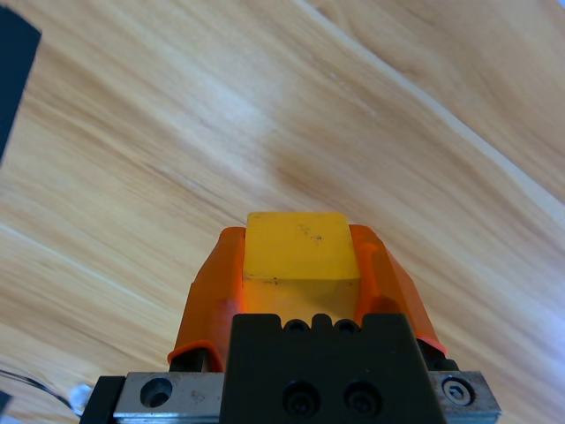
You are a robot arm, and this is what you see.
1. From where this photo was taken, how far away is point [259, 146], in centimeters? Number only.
19.9
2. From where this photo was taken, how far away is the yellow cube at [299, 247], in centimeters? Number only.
13.3
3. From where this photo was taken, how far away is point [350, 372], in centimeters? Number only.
6.9
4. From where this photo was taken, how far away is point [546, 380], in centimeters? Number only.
27.0
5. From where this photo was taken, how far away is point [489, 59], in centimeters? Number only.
17.2
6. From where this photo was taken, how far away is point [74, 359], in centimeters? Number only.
28.6
